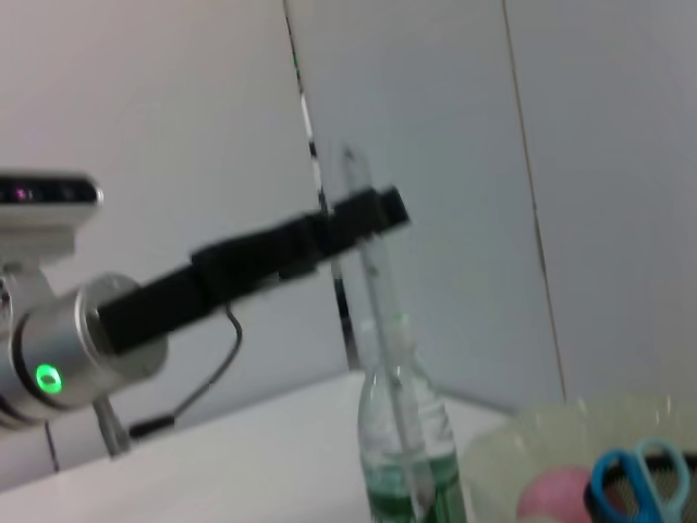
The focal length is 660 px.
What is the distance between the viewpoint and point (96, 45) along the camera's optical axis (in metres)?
0.821

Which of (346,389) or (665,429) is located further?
(346,389)

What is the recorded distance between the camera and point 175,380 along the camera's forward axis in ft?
2.896

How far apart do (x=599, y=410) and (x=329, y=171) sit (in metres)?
0.532

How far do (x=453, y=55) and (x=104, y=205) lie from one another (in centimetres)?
46.5

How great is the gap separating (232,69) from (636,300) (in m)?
0.612

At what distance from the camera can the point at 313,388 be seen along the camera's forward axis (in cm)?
94.8

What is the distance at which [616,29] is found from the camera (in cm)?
50.2

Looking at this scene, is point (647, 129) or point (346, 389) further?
point (346, 389)

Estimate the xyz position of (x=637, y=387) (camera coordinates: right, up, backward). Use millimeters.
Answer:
(237, -104, -559)

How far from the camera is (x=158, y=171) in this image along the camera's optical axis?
2.817 ft

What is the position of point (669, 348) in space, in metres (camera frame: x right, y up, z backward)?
(0.246, -0.067, -0.524)

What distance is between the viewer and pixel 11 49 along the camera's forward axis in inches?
30.59

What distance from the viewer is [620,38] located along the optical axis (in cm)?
50.1

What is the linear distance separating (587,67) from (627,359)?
24.4 cm

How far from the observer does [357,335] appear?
0.986 meters

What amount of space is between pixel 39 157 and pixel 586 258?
0.630 meters

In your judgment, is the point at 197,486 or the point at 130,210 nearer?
the point at 197,486

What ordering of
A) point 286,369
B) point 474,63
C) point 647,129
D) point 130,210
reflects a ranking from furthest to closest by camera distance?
1. point 286,369
2. point 130,210
3. point 474,63
4. point 647,129

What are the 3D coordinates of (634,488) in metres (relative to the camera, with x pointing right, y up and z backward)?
(0.131, -0.106, -0.313)

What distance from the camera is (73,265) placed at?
2.680 ft

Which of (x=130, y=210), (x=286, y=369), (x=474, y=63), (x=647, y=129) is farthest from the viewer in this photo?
(x=286, y=369)

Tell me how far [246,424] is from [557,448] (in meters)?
0.435
